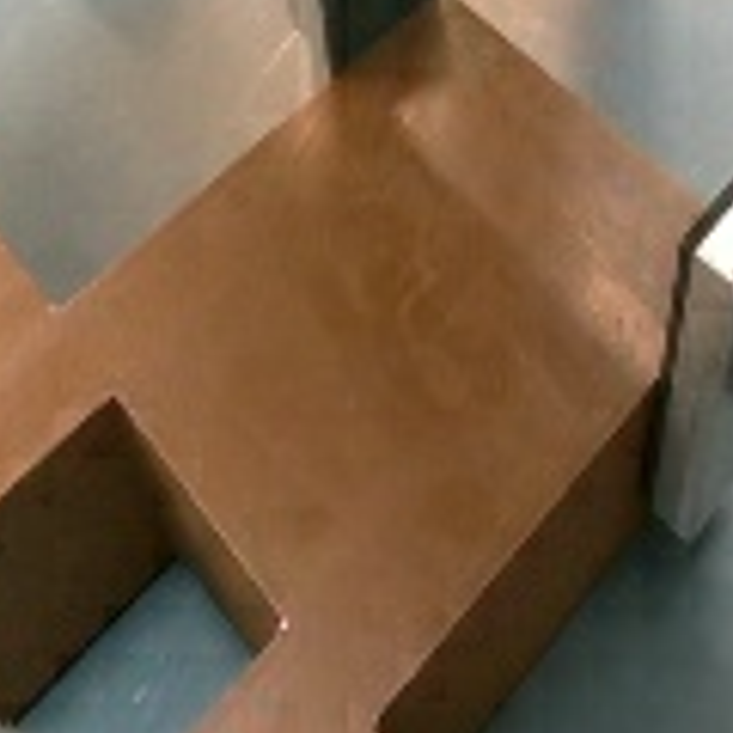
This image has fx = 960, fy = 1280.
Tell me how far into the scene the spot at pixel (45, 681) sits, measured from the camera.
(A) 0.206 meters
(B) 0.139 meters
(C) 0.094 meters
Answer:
(B)
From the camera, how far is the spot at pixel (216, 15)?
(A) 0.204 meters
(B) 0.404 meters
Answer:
(A)
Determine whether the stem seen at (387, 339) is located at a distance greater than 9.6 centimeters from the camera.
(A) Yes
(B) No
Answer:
(A)
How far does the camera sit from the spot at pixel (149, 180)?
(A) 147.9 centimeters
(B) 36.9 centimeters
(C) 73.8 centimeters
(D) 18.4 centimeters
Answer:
(D)
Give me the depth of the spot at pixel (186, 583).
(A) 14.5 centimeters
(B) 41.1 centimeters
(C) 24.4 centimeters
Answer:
(A)
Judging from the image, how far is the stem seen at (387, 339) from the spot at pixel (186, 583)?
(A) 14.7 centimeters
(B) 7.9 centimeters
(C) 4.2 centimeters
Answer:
(C)
